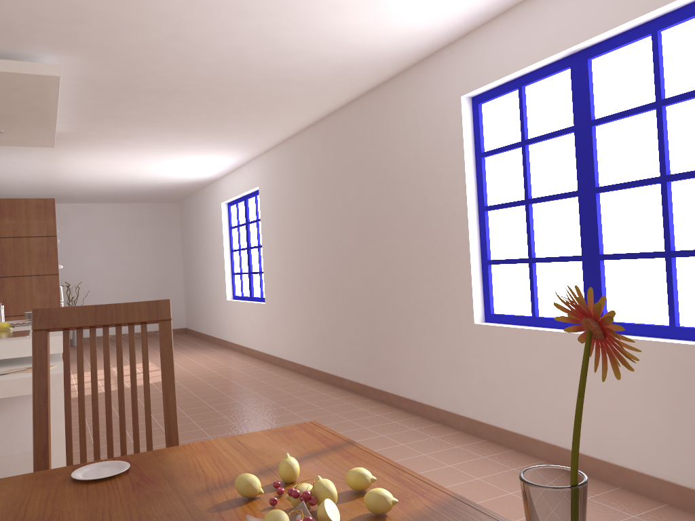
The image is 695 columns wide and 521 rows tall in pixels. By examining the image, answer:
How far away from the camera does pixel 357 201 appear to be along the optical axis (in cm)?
508

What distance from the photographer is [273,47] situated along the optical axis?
3.74 meters

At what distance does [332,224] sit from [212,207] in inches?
169

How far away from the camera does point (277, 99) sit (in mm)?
4883

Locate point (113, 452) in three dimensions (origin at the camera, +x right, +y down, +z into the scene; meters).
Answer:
(-0.58, 0.48, 1.50)

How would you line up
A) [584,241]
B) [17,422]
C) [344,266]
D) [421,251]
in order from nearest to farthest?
1. [584,241]
2. [17,422]
3. [421,251]
4. [344,266]

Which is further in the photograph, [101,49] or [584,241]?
[101,49]

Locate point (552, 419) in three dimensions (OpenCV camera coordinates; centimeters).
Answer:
(110, 85, 323)

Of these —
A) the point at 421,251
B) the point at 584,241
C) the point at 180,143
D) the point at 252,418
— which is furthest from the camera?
the point at 180,143

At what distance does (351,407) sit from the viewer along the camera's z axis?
475 cm

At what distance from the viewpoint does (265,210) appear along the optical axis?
7.15 metres

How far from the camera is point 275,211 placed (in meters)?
6.87

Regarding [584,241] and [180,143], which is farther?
[180,143]

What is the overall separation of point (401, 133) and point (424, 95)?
14.6 inches

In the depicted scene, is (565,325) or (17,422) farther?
(17,422)

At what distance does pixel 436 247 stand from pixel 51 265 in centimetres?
430

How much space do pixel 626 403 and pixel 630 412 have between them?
0.04 metres

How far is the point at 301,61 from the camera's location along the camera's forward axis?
158 inches

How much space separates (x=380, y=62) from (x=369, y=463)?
3443 millimetres

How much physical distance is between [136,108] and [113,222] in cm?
663

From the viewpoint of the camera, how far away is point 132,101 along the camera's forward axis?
185 inches

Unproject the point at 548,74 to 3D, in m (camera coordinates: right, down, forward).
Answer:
(1.09, -1.00, 3.25)

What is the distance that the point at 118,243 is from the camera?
36.2 feet
